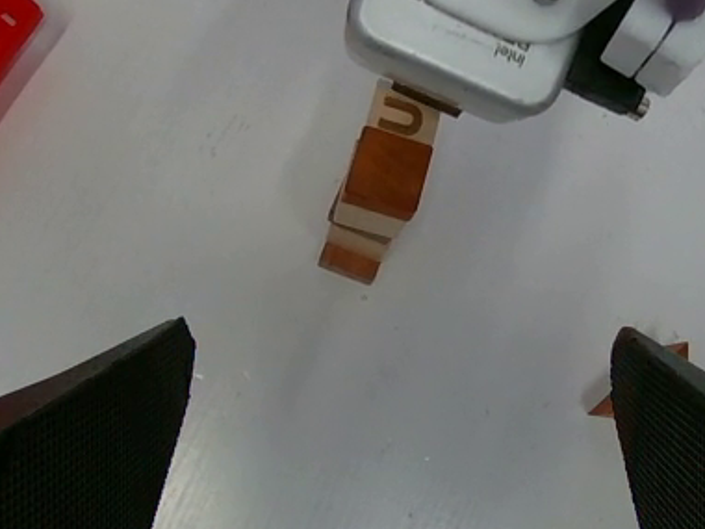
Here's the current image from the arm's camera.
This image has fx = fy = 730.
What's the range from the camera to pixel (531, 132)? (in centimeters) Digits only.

41.5

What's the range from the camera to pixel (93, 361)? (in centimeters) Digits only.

12.2

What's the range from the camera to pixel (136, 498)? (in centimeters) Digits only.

12.7

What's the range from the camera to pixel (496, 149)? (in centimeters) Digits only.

41.0

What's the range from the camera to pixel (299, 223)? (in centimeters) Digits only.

38.8

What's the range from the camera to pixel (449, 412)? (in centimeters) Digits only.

37.4

